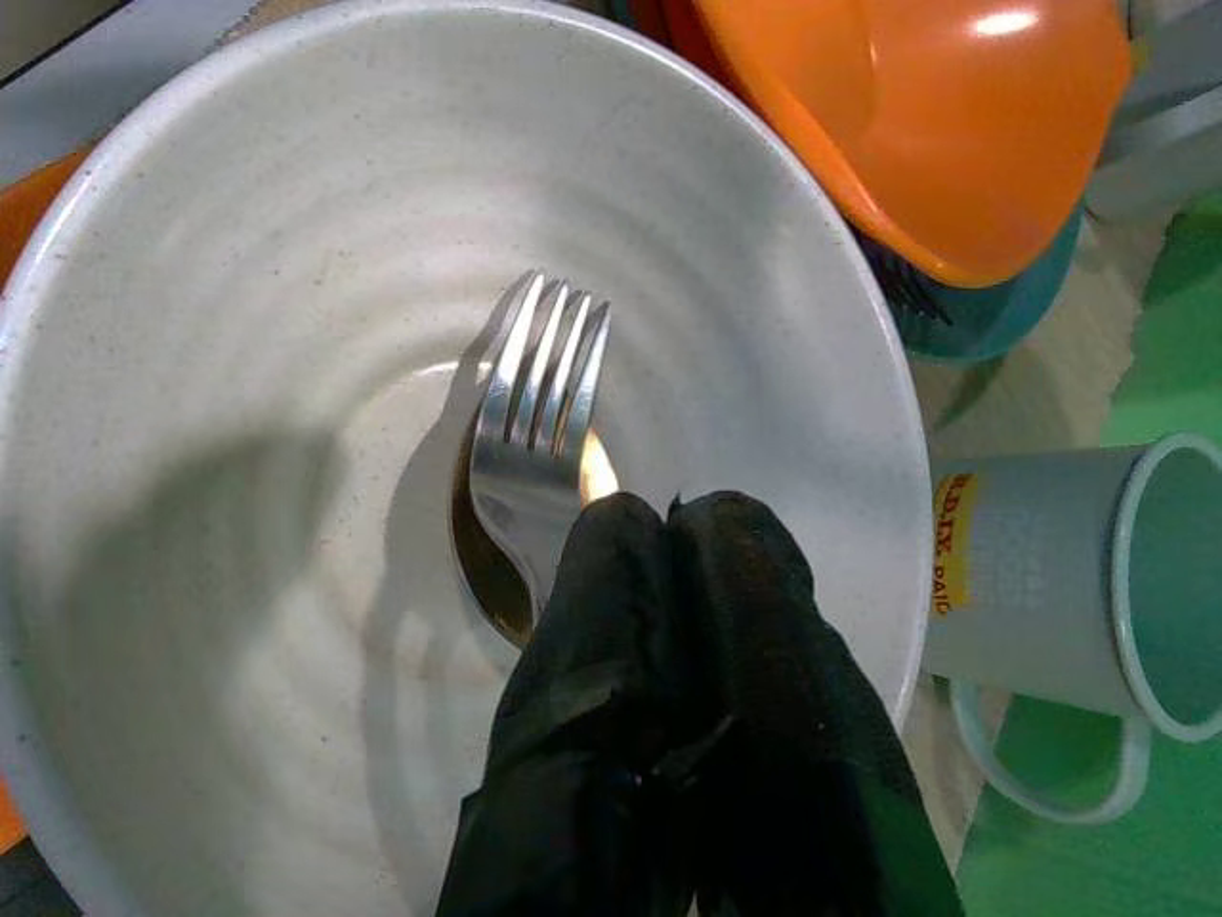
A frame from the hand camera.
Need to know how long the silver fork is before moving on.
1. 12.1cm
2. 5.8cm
2
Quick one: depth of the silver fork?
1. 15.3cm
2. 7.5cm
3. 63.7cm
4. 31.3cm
1
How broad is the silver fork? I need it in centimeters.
2.2cm
